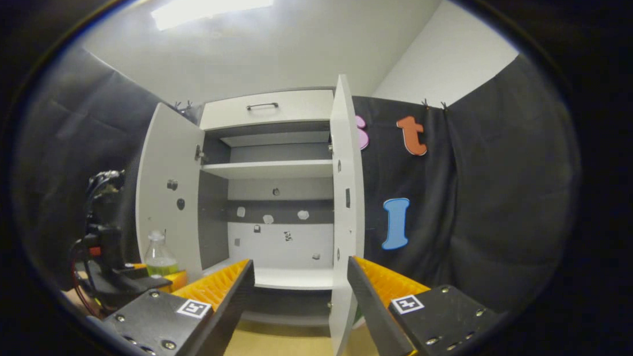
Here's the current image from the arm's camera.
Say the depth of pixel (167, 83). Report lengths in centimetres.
That's 155.6 cm.
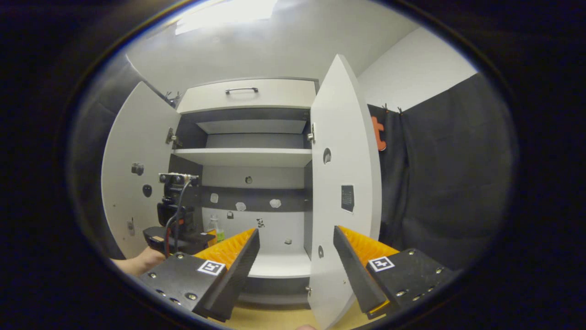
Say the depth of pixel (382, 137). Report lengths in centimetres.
That's 92.0 cm.
